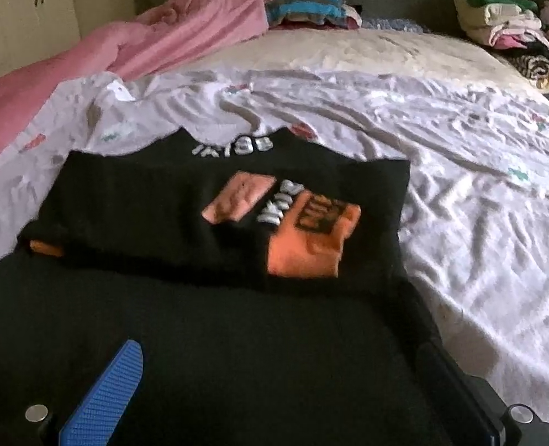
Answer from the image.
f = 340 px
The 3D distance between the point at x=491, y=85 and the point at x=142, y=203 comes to 860 millimeters.
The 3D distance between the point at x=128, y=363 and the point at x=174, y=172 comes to 275 millimeters.
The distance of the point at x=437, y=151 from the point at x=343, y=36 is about 1100 millimeters.
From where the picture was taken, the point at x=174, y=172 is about 346 millimeters away.
